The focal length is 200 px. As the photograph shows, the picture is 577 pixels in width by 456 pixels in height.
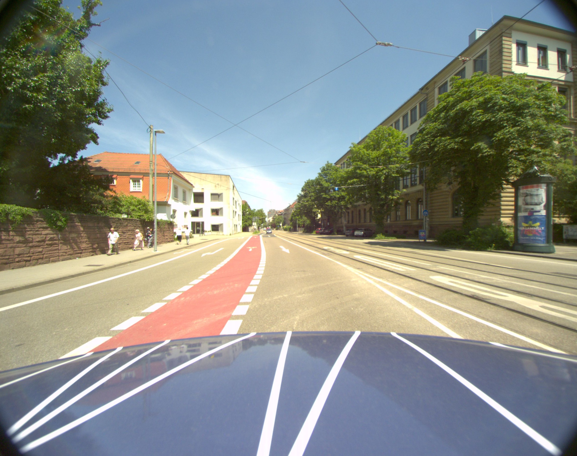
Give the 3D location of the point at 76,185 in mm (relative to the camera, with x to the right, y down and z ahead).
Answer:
(-15059, -3163, 14348)

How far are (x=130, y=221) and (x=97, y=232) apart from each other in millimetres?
3267

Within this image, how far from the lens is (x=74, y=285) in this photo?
686cm

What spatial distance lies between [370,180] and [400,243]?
9.63 metres

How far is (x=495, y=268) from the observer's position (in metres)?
8.12

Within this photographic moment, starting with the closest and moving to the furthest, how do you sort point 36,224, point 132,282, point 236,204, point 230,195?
1. point 132,282
2. point 36,224
3. point 230,195
4. point 236,204

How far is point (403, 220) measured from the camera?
100 feet

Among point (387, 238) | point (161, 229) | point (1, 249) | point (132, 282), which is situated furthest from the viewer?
point (387, 238)

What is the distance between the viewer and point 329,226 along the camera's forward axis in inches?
2614

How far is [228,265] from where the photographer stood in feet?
31.3

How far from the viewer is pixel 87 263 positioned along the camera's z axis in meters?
10.1

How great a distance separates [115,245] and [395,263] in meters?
15.5

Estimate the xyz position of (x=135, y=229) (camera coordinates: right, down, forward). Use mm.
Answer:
(-12001, -41, 15733)

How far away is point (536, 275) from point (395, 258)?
4.70m

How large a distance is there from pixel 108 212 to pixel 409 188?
3384 cm

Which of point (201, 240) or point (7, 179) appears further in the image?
point (201, 240)

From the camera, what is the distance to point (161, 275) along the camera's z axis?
26.1ft

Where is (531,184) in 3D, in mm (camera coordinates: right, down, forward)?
(14015, -2682, 11759)

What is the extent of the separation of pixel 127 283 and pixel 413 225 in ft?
102

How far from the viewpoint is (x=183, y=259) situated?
12.1 meters

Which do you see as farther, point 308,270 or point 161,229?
point 161,229

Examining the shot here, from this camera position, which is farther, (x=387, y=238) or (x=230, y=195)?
(x=230, y=195)

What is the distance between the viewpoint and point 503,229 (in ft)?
49.3
